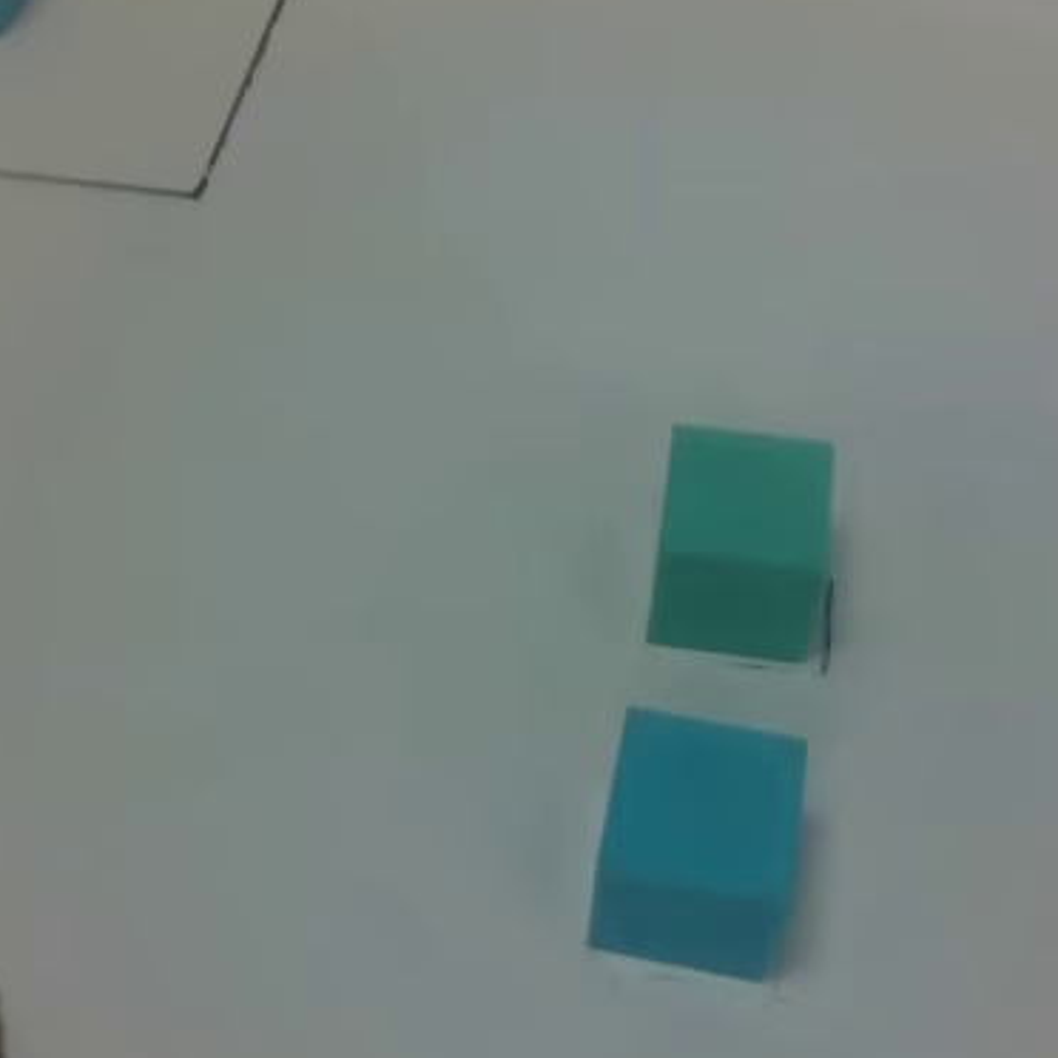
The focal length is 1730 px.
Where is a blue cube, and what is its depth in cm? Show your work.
Location: (703, 837)
Opposite edges: (681, 966), (724, 726)
Apparent span = sqrt((724 - 681)**2 + (966 - 726)**2) = 244 px
Real span ~ 5.3 cm
Depth = focal length * real span / apparent span = 1730 * 5.3 / 244 = 37.6 cm
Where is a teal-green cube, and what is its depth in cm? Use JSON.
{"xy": [743, 544], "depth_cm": 40.9}
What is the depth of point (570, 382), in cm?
49.1
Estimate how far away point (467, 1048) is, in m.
0.366
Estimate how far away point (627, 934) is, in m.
0.374
